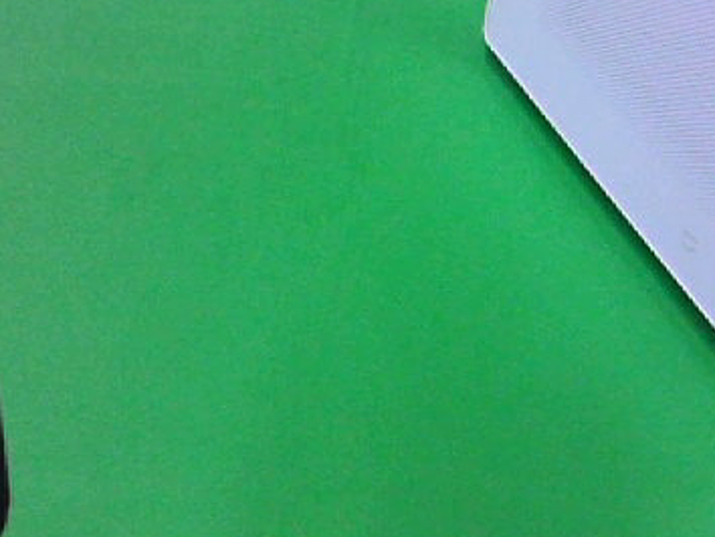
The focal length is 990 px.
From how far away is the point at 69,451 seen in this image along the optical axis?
0.403m

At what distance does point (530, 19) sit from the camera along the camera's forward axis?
475 mm

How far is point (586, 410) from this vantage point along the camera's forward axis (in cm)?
41.0

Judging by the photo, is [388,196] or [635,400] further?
[388,196]

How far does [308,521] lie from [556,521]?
0.305ft

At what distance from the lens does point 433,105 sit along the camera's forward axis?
514mm

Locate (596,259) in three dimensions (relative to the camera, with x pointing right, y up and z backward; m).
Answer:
(0.110, 0.004, -0.455)

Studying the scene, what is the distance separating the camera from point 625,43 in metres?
0.408

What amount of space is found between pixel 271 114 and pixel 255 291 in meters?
0.110

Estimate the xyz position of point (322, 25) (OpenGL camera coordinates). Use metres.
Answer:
(-0.020, 0.137, -0.552)

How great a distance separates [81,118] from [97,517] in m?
0.212

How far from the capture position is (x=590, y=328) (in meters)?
0.433

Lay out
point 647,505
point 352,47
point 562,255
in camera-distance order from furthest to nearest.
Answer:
1. point 352,47
2. point 562,255
3. point 647,505

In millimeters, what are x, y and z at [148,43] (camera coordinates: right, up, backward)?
(-115, 124, -543)

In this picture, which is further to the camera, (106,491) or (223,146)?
(223,146)

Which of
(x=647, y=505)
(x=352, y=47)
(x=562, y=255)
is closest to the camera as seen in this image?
(x=647, y=505)

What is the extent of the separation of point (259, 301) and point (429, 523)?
12.2 cm

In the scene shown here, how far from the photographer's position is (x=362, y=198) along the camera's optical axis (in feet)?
1.564

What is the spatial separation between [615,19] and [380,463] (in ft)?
0.675

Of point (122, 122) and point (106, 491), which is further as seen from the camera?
point (122, 122)

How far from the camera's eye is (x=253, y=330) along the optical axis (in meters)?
0.434

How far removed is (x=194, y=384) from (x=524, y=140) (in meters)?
0.204

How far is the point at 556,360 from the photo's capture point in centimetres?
42.4
